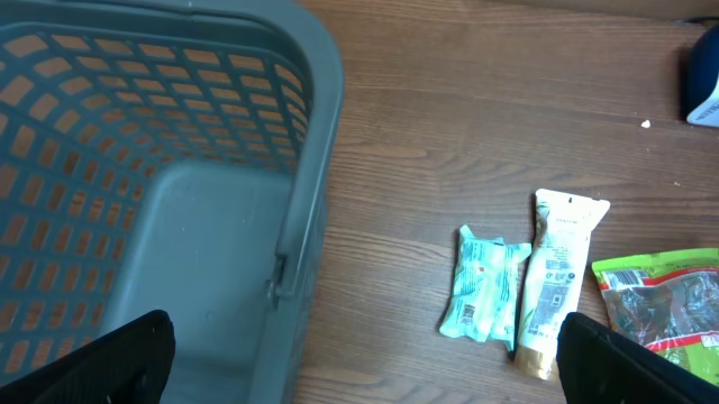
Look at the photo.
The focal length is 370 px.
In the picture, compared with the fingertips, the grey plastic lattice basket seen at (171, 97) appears higher.
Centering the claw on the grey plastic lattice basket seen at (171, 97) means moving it 16.8 cm left and 1.5 cm up.
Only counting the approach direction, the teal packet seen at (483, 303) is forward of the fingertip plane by 24.1 cm.
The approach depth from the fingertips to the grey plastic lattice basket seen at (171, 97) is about 25.8 cm.
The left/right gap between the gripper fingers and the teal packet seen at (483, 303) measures 13.5 cm right.
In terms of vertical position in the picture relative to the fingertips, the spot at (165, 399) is further down.
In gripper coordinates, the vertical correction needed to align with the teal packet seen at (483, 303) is 20.4 cm down.
